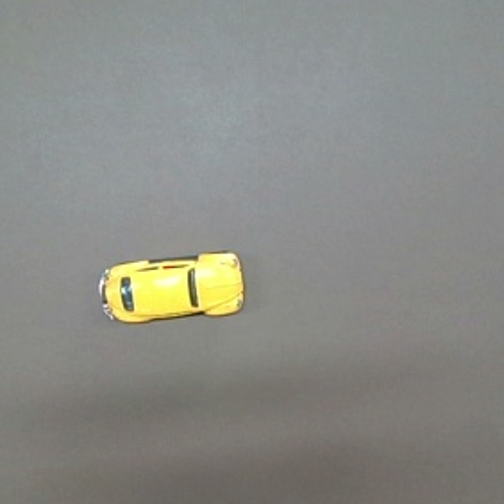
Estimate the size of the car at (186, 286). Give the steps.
Physical size ≈ 10.8 cm
Endpoints: (101, 294), (242, 281)
Size in the image = √((242 - 101)² + (294 - 281)²) = 142 px
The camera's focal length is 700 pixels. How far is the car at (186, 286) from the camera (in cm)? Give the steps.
Depth = focal length · physical size / size in the image = 700 · 10.8 / 142 = 53.2 cm
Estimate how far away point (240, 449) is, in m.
0.57
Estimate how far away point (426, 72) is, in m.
0.52
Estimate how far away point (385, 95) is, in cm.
52.6
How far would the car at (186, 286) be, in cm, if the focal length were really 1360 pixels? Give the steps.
Depth = focal length · physical size / size in the image = 1360 · 10.8 / 142 = 103.4 cm
